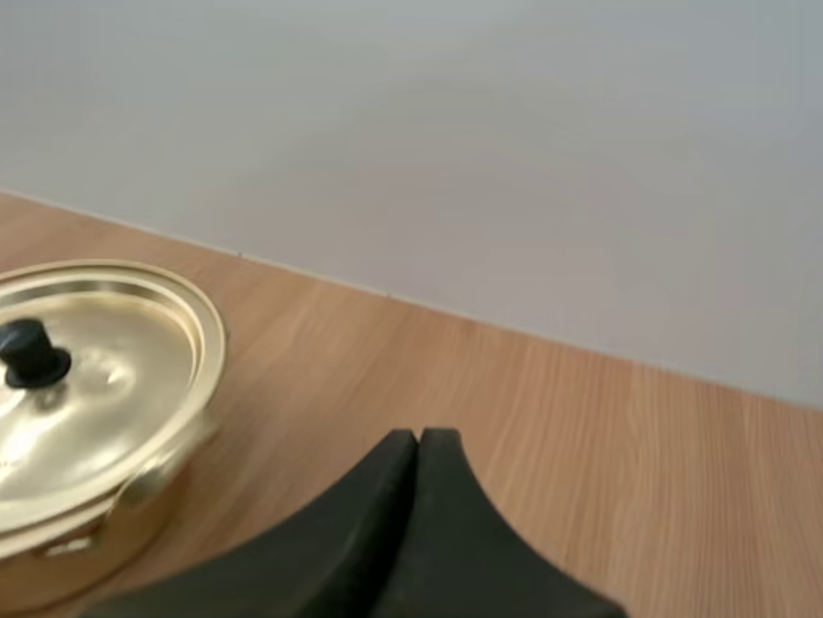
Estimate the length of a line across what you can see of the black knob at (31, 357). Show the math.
Actual span ≈ 3.2 cm
Opposite edges: (11, 322), (47, 385)
Span in pixels = √((47 - 11)² + (385 - 322)²) = 73 px
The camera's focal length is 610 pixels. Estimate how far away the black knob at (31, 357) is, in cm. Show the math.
Distance from the camera = focal length · actual span / span in pixels = 610 · 3.2 / 73 = 26.7 cm
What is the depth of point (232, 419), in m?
0.376
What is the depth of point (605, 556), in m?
0.332
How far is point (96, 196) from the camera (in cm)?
53.0
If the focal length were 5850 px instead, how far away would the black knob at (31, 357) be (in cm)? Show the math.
Distance from the camera = focal length · actual span / span in pixels = 5850 · 3.2 / 73 = 256.4 cm
